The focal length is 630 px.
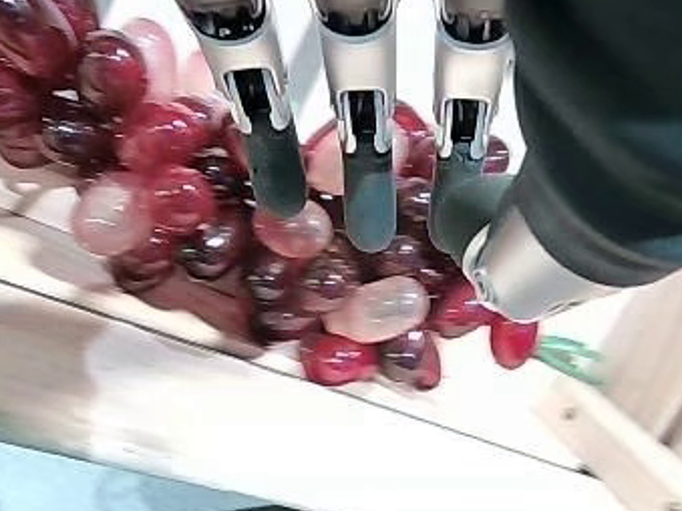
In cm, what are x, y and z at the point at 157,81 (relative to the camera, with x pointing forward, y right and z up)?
(21.8, -5.8, 5.4)

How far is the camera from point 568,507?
22.3 cm

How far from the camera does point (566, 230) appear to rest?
0.081m

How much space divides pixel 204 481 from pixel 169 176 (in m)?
0.097

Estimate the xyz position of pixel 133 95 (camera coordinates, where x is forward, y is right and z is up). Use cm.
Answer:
(21.0, -6.3, 4.8)

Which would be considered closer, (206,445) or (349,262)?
(206,445)

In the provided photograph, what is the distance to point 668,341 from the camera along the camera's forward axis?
0.297 m

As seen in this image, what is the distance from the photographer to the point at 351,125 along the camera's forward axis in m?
0.155

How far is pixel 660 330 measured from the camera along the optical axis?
30.4cm

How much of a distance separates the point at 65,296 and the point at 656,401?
0.843 feet

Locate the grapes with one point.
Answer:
[188, 200]

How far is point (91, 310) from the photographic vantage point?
188 mm

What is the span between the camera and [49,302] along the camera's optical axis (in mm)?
180

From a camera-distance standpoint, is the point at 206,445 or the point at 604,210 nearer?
the point at 604,210

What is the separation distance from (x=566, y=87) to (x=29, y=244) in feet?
0.613

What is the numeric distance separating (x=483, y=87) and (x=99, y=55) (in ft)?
0.393

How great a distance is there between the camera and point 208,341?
0.209m

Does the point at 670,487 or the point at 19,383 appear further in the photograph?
the point at 670,487
